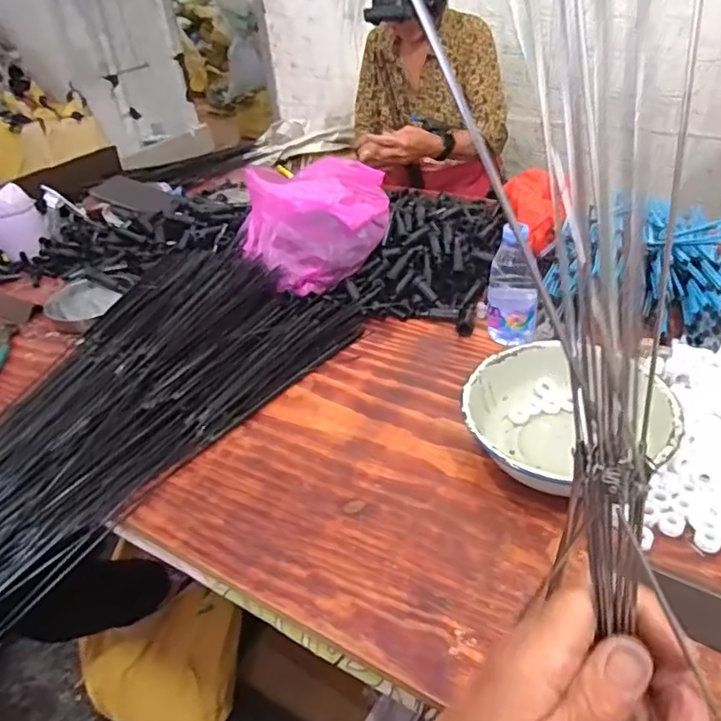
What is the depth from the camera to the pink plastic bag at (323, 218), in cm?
92.4
